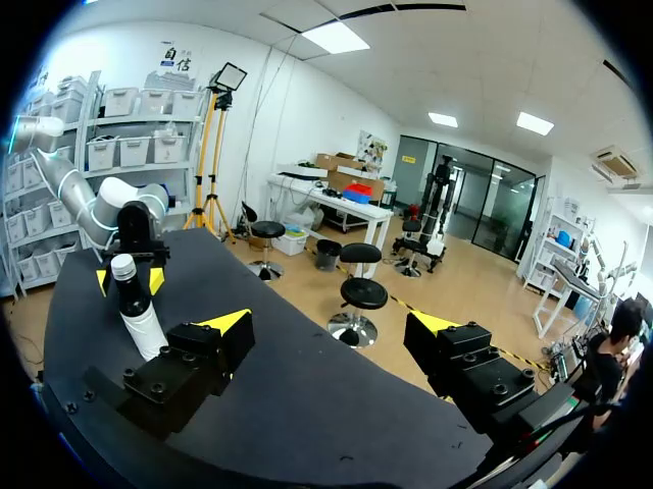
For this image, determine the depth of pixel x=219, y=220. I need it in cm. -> 235 cm
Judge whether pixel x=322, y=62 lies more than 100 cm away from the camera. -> Yes
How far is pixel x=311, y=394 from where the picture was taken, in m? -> 0.28 m
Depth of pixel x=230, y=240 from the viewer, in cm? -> 248 cm
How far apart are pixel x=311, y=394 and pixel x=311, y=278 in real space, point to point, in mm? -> 1785 mm
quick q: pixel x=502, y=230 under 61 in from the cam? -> No
